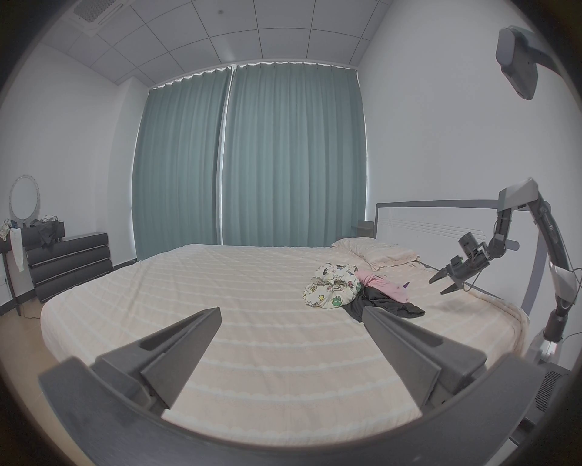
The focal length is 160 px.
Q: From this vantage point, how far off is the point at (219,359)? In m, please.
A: 0.30
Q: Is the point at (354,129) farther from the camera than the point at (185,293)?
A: Yes.
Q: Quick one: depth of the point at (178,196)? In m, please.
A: 1.79
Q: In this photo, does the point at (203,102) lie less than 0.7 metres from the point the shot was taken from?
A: No.
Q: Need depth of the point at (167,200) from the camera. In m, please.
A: 1.79
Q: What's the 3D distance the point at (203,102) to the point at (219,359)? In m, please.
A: 2.67
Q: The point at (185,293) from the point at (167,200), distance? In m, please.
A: 1.86
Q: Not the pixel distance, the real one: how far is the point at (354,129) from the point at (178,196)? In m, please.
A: 2.45
